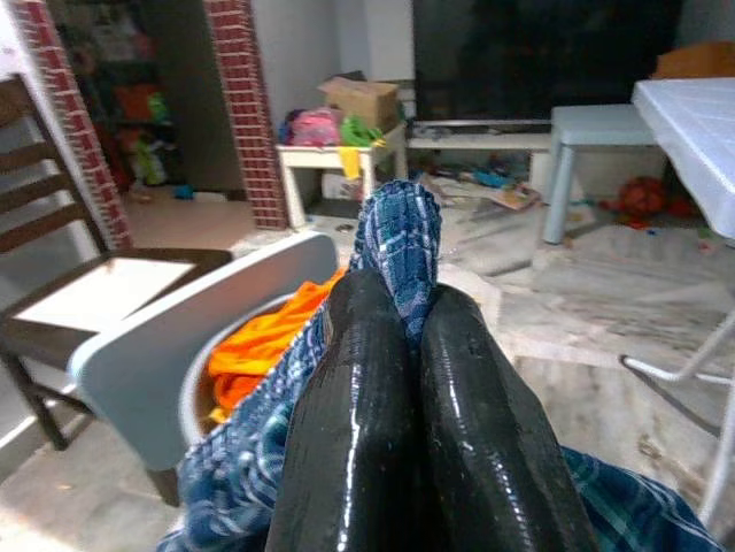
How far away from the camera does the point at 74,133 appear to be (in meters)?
1.15

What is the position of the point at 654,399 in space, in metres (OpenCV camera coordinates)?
(0.678, 0.300, 1.123)

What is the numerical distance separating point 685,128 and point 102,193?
1.27 meters

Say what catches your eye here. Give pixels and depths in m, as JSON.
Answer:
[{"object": "plaid cloth", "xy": [397, 238], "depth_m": 0.089}]

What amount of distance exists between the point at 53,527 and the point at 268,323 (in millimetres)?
805

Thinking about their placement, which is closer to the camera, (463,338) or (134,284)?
(463,338)

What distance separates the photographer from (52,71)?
1.11 meters

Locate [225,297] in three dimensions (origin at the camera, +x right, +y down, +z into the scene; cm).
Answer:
(-17.0, 2.6, 54.7)

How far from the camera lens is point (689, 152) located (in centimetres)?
59.8

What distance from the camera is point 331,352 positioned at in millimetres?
70

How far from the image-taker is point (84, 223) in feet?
3.65

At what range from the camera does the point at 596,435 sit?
105.1cm

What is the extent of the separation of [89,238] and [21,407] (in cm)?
43.4

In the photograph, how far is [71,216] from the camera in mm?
1085

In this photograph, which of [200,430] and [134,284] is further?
[134,284]

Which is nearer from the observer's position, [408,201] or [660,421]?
[408,201]

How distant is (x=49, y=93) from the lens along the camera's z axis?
43.72 inches

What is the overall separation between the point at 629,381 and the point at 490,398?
130.8cm
